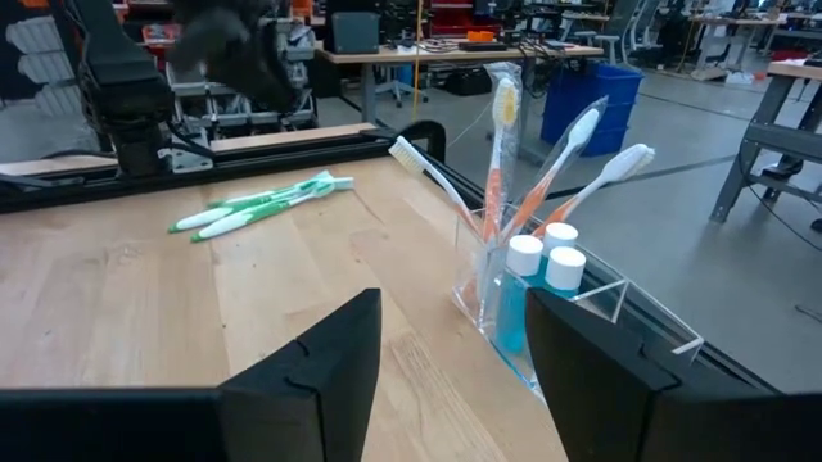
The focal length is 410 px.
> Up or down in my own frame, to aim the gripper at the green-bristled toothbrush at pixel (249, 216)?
down
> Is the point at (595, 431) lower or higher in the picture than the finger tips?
lower
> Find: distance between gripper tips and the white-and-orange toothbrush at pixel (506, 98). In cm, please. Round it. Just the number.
23
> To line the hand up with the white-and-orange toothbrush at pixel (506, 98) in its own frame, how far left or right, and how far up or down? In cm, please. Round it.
right by 6; up by 4
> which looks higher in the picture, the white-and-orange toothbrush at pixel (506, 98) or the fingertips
the white-and-orange toothbrush at pixel (506, 98)
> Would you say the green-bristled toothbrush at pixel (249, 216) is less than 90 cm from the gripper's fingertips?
yes
